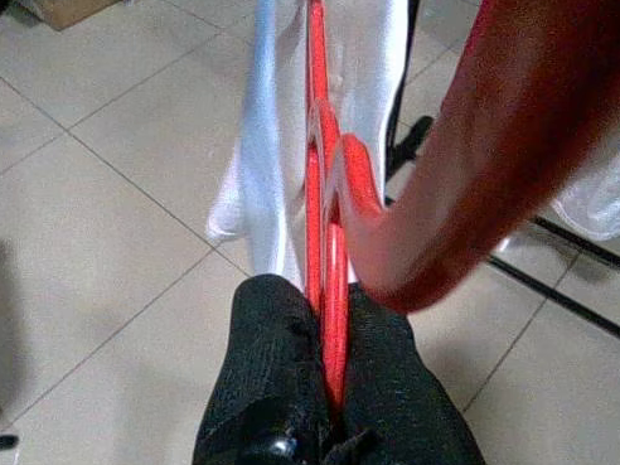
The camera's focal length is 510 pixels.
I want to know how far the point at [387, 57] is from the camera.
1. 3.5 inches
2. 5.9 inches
2
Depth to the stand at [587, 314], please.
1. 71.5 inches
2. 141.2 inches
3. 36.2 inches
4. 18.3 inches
3
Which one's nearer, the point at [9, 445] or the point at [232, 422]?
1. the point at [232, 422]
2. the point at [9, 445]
1
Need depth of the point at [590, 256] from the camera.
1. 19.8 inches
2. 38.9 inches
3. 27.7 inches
2
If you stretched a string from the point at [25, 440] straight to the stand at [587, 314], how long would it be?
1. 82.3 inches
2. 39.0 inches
2
